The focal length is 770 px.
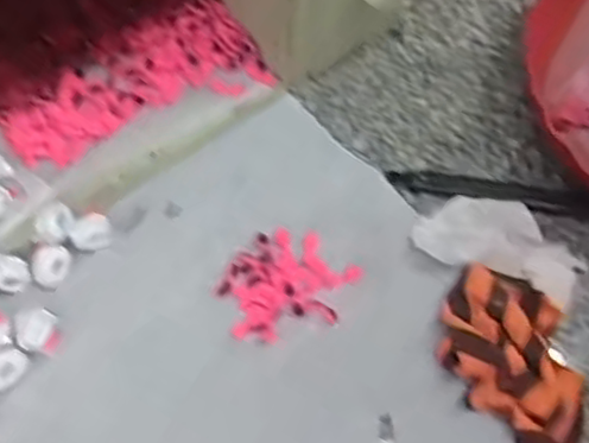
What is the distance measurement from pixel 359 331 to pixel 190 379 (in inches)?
4.14

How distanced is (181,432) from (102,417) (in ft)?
0.148

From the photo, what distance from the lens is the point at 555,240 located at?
503mm

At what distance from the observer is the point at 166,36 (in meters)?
0.533

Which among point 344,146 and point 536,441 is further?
point 344,146

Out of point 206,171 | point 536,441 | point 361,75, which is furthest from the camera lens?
point 361,75

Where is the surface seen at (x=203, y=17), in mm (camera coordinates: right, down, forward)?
(-63, -141, 535)

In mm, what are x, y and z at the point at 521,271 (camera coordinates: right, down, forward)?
(143, 31, 482)

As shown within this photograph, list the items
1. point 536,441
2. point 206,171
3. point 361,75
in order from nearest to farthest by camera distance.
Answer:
point 536,441
point 206,171
point 361,75

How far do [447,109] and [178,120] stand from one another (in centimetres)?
19.2

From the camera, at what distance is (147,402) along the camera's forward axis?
17.35 inches

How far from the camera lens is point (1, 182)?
0.474m

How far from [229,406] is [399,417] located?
10.0 centimetres

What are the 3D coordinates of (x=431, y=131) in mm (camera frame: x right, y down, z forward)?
(97, -64, 543)

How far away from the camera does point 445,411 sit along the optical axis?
1.474ft

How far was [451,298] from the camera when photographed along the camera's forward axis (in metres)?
0.469

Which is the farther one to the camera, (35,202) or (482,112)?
(482,112)

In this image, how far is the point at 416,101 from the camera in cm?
55.5

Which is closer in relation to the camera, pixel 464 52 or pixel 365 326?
pixel 365 326

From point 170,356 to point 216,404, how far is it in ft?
0.131

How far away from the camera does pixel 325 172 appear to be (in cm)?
52.1

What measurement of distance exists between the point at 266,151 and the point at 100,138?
4.30 inches

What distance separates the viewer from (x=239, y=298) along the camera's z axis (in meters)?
0.471
